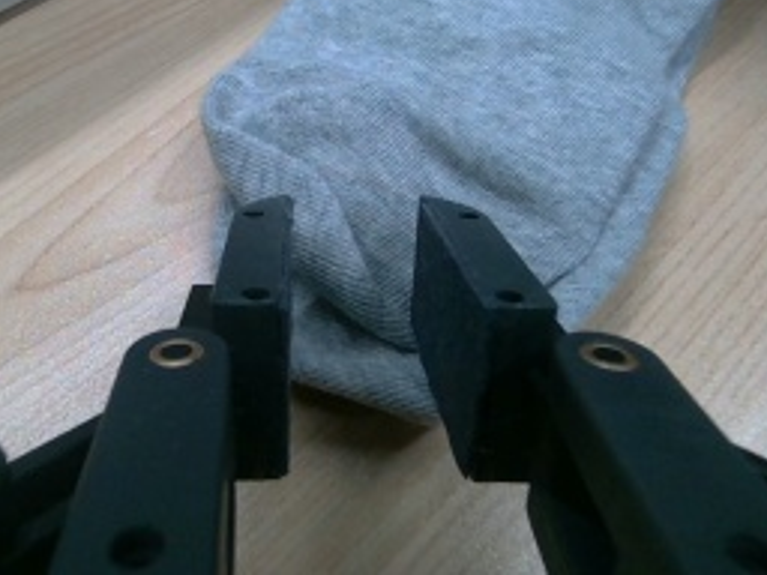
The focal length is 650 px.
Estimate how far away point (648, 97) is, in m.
0.124
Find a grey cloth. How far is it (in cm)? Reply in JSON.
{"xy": [462, 73], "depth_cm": 12.5}
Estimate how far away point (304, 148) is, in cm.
11.0
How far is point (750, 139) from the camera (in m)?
0.140
